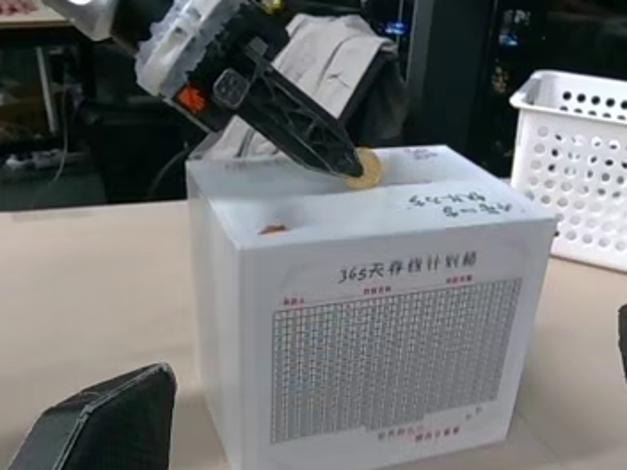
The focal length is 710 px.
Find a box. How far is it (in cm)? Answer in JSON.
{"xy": [365, 316], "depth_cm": 34.1}
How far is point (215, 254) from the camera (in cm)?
34.8
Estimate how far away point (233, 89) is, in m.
0.320
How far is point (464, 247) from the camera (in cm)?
34.0
